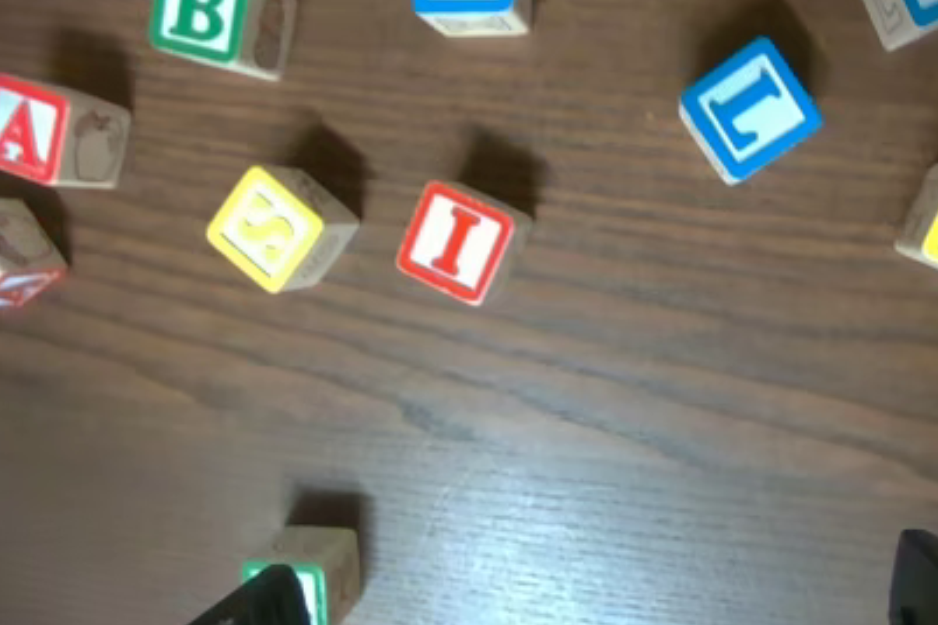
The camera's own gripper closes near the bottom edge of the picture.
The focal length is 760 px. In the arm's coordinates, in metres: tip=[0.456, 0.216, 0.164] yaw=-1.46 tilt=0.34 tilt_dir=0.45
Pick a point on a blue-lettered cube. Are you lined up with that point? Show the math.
Blue-lettered cube: at (752, 115)
Going straight down, the gripper lands at: (636, 384)
Gap right in the picture ≈ 0.034 m
Gap up in the picture ≈ 0.085 m
Picture right, in the arm's axes = (cos(yaw), sin(yaw)) = (cos(-1.46), sin(-1.46)) = (0.111, -0.994)
Picture up, in the arm's axes = (-sin(yaw), cos(yaw)) = (0.994, 0.111)
Move = gap right · picture right + gap up · picture up = 0.034 · (0.111, -0.994) + 0.085 · (0.994, 0.111) = (0.088, -0.024) m
New position = tip + move = (0.456, 0.216) + (0.088, -0.024) = (0.544, 0.192) m
Length of the move = √(0.088² + (-0.024)²) = 0.091 m
Lined up (within 0.02 m)? 0.091 ≥ 0.02, so no
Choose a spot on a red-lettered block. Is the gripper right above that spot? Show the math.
Red-lettered block: at (467, 232)
Going straight down, the gripper lands at: (636, 384)
Gap right in the picture ≈ -0.051 m
Gap up in the picture ≈ 0.052 m
Picture right, in the arm's axes = (cos(yaw), sin(yaw)) = (cos(-1.46), sin(-1.46)) = (0.111, -0.994)
Picture up, in the arm's axes = (-sin(yaw), cos(yaw)) = (0.994, 0.111)
Move = gap right · picture right + gap up · picture up = -0.051 · (0.111, -0.994) + 0.052 · (0.994, 0.111) = (0.046, 0.056) m
New position = tip + move = (0.456, 0.216) + (0.046, 0.056) = (0.502, 0.272) m
Length of the move = √(0.046² + 0.056²) = 0.072 m
Lined up (within 0.02 m)? 0.072 ≥ 0.02, so no
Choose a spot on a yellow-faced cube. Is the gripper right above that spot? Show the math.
Yellow-faced cube: at (285, 229)
Going straight down, the gripper lands at: (636, 384)
Gap right in the picture ≈ -0.109 m
Gap up in the picture ≈ 0.052 m
Picture right, in the arm's axes = (cos(yaw), sin(yaw)) = (cos(-1.46), sin(-1.46)) = (0.111, -0.994)
Picture up, in the arm's axes = (-sin(yaw), cos(yaw)) = (0.994, 0.111)
Move = gap right · picture right + gap up · picture up = -0.109 · (0.111, -0.994) + 0.052 · (0.994, 0.111) = (0.040, 0.114) m
New position = tip + move = (0.456, 0.216) + (0.040, 0.114) = (0.496, 0.330) m
Length of the move = √(0.040² + 0.114²) = 0.121 m
Lined up (within 0.02 m)? 0.121 ≥ 0.02, so no
